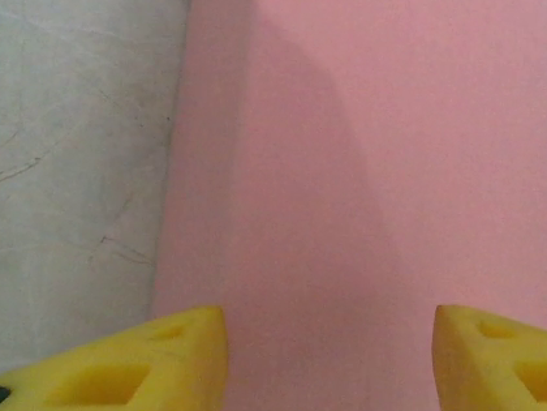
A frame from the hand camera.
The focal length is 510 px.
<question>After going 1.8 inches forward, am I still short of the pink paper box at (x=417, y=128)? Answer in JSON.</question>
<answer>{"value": false}</answer>
